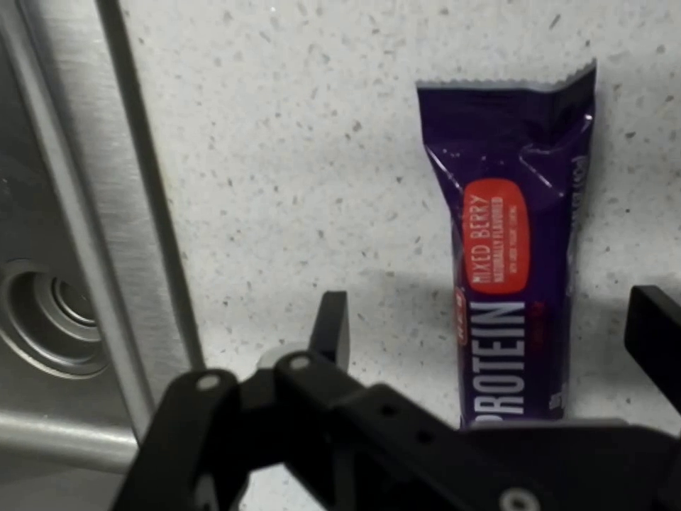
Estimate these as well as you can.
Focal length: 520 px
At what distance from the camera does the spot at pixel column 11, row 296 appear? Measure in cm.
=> Approximately 46.1cm
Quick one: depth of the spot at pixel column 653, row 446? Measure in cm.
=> Approximately 8.6cm
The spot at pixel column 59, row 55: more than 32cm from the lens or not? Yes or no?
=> No
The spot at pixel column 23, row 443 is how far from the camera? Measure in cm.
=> Approximately 48.2cm
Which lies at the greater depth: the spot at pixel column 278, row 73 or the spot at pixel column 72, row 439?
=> The spot at pixel column 72, row 439
